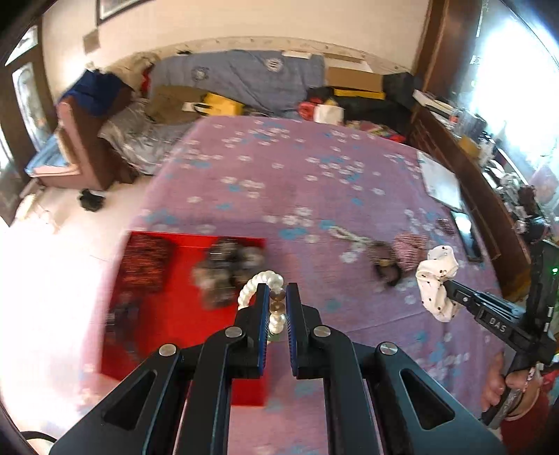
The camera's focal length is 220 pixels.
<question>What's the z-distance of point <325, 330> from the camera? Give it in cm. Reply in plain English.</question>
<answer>Point <325, 330> is at a depth of 7.5 cm.</answer>
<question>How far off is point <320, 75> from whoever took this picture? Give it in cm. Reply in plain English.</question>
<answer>Point <320, 75> lies at roughly 119.1 cm from the camera.</answer>
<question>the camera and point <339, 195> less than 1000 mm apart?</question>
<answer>Yes</answer>
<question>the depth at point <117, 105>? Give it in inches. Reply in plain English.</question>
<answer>Point <117, 105> has a depth from the camera of 44.0 in.</answer>
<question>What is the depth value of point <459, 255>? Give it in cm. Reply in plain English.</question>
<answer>From the lens, point <459, 255> is about 37.5 cm away.</answer>
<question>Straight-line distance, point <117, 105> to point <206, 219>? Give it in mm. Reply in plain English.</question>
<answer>From point <117, 105> to point <206, 219> it is 1689 mm.</answer>
